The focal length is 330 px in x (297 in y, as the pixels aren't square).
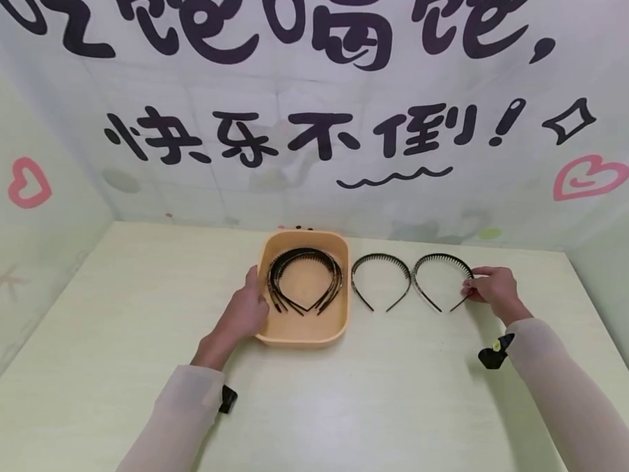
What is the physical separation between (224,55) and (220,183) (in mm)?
252

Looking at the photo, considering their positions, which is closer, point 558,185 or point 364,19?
point 364,19

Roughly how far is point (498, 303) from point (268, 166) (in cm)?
45.3

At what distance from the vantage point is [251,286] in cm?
55.8

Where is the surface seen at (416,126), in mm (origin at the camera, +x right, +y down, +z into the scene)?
(152, -180, 479)

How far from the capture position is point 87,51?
434 millimetres

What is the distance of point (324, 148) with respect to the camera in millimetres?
531

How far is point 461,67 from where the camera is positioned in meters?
0.406

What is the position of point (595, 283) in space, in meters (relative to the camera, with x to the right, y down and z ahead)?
(0.562, 0.106, 0.615)

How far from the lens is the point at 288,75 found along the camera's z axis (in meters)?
0.436

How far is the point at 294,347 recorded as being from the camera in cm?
56.9

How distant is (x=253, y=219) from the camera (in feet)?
2.332

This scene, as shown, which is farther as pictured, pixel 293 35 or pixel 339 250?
pixel 339 250

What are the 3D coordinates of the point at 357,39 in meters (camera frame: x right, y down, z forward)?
(0.052, -0.257, 0.386)

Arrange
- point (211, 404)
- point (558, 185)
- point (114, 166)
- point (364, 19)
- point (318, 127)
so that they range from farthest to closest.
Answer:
point (114, 166)
point (558, 185)
point (318, 127)
point (211, 404)
point (364, 19)

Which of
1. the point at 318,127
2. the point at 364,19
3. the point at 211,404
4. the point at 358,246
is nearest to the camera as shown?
the point at 364,19

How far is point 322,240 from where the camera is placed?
0.659m

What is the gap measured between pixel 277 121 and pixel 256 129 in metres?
0.036

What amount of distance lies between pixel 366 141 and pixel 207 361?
41.3 cm

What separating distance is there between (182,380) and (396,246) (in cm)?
46.8

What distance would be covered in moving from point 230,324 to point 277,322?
11.6 cm

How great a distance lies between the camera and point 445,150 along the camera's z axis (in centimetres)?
52.7

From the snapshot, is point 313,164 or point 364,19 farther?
point 313,164
